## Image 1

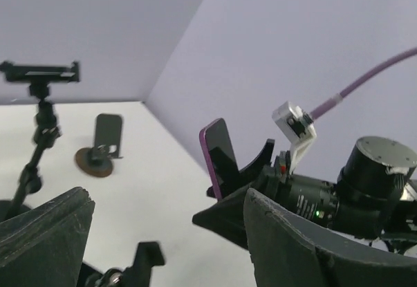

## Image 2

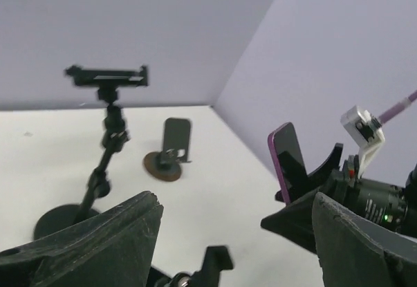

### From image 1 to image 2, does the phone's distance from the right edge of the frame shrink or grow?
Shrink.

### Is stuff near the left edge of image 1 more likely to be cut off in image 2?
No.

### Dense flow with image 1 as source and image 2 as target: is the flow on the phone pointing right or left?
Right.

